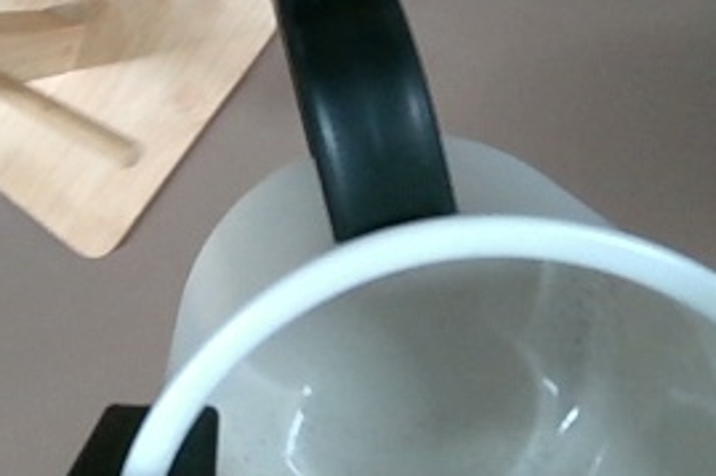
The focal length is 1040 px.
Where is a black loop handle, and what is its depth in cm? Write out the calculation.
Pixel: (365, 99)
Opposite edges: (299, 107), (423, 75)
Apparent size = √((423 - 299)² + (107 - 75)²) = 128 px
True size ≈ 1.5 cm
Distance from the camera = focal length · true size / apparent size = 1040 · 1.5 / 128 = 12.2 cm
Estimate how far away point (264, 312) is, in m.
0.119
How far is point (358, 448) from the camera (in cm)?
19.4
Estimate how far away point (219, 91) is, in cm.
49.4
